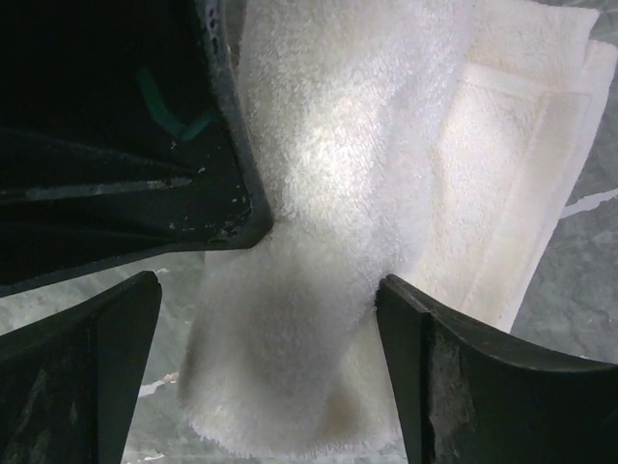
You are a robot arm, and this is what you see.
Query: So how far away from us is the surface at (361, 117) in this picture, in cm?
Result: 10.3 centimetres
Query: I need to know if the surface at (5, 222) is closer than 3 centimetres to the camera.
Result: No
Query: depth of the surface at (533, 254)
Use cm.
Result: 16.5 centimetres
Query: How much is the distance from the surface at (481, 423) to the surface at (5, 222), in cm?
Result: 8.6 centimetres
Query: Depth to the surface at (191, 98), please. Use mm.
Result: 67 millimetres
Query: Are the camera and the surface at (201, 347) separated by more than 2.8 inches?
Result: Yes
